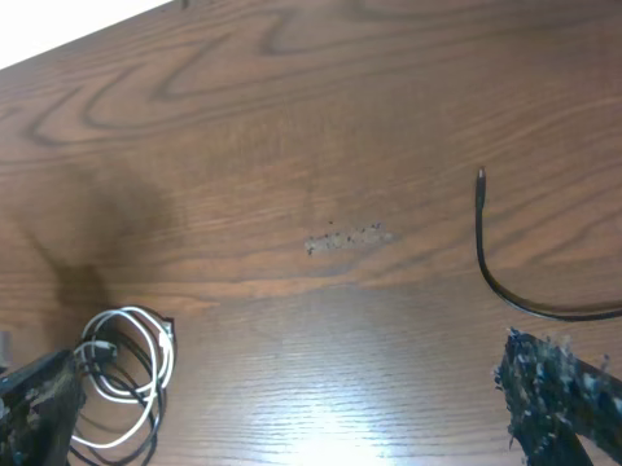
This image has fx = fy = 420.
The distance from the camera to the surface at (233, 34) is 45.0 cm.
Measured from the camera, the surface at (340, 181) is 40.9 cm away.
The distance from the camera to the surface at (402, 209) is 39.2 cm.
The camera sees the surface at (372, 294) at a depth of 39.3 cm.
